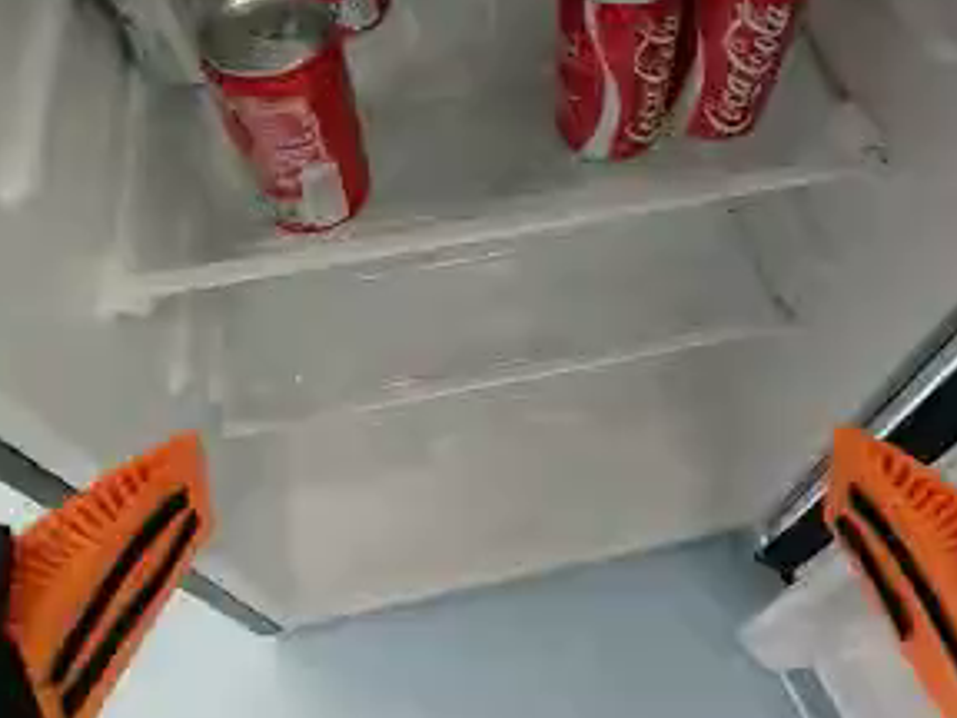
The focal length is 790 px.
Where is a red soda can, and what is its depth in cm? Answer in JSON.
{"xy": [270, 41], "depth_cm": 31.7}
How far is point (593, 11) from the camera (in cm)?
34.3
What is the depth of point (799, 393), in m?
0.567
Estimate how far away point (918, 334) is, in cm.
41.8
